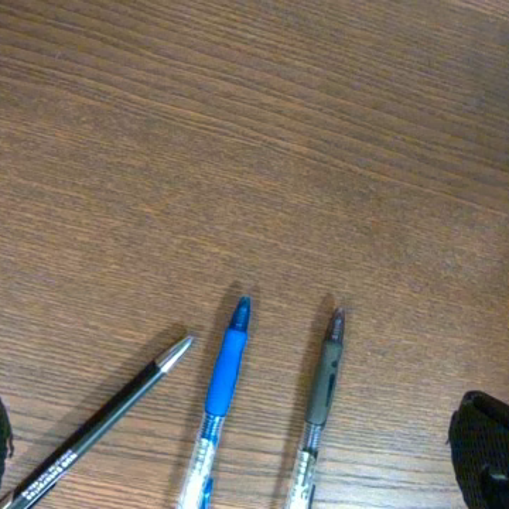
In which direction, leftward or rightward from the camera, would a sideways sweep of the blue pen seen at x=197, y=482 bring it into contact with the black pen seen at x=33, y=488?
Leftward.
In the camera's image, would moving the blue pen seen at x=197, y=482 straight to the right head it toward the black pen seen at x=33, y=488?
No.
